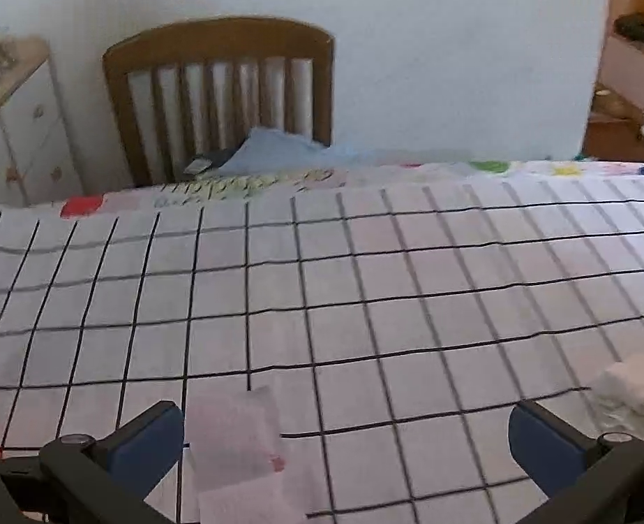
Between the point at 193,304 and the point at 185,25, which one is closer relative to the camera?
the point at 193,304

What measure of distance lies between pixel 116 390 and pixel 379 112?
3.273 feet

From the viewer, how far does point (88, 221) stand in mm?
430

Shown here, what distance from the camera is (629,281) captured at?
13.79 inches

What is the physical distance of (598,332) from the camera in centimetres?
31.3

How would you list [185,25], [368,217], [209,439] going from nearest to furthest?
[209,439]
[368,217]
[185,25]

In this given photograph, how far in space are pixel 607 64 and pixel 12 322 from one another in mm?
3183

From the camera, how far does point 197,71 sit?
3.235ft

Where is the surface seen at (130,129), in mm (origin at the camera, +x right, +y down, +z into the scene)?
(-395, -273, 1007)

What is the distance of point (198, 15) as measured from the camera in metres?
0.955

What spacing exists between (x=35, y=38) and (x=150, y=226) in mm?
787

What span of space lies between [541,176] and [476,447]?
307mm

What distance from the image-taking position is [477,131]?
4.030 feet

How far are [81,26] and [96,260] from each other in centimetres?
77.7

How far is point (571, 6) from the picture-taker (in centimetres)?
104.7

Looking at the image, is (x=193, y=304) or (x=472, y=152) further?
(x=472, y=152)

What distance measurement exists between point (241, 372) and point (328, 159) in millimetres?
704

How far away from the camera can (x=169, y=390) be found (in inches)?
11.46

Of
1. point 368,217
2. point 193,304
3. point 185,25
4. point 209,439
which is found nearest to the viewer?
point 209,439

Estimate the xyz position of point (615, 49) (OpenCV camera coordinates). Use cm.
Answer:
(165.9, -123.6, 248.4)

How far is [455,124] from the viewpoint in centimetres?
120.7

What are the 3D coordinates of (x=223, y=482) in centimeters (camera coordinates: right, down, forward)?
(-5.1, 11.0, 24.5)

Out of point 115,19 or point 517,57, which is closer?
point 115,19
